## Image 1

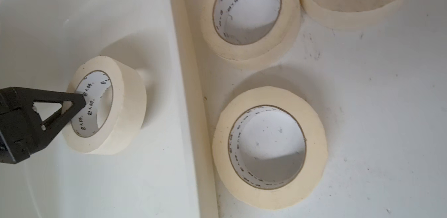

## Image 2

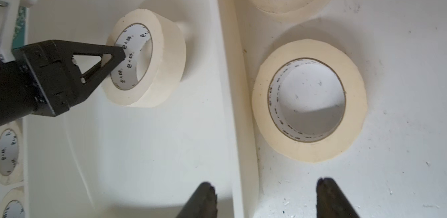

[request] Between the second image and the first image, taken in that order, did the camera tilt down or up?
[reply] up
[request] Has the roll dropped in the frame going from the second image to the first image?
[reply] yes
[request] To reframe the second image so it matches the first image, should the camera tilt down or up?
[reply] up
